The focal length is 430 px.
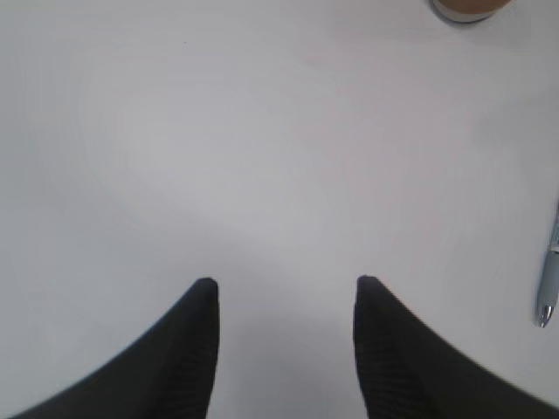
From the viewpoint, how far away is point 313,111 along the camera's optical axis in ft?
1.011

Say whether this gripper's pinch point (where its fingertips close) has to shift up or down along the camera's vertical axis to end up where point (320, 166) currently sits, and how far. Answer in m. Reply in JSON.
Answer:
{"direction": "up", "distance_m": 0.052}

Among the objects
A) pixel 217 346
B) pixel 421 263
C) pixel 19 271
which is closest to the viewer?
pixel 217 346

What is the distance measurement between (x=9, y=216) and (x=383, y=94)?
26.8cm

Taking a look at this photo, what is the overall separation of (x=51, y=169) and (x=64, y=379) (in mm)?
134

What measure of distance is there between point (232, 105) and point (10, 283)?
18.5 cm

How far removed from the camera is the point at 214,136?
29.8 centimetres

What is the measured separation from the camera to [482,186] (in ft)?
1.043

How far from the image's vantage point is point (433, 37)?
324 millimetres

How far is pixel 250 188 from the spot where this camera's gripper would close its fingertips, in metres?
0.183

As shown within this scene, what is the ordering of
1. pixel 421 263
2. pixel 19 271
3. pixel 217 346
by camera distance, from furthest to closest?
pixel 421 263, pixel 19 271, pixel 217 346

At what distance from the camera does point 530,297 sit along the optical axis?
1.032 feet

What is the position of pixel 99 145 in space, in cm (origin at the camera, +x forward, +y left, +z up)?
(28.9, 12.1, 3.3)

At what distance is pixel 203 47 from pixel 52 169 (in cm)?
13.0

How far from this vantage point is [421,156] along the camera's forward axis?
314 millimetres

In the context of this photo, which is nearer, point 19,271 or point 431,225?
point 19,271

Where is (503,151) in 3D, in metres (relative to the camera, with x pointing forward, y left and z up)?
(0.322, -0.166, 0.033)

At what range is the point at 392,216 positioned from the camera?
1.010 feet

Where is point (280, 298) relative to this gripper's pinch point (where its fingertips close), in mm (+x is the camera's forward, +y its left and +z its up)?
(173, 1, -39)

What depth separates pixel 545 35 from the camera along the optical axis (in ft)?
1.098

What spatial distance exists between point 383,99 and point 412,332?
0.252 meters

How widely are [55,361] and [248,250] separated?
0.140 metres

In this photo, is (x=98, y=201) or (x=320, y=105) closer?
(x=98, y=201)

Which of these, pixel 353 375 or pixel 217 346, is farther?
pixel 353 375

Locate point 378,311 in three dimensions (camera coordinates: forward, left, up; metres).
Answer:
(0.097, -0.022, -0.026)

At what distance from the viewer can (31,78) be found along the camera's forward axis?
288 millimetres

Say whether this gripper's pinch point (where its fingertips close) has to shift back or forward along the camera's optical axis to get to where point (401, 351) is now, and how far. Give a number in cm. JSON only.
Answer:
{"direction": "back", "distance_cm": 3.9}
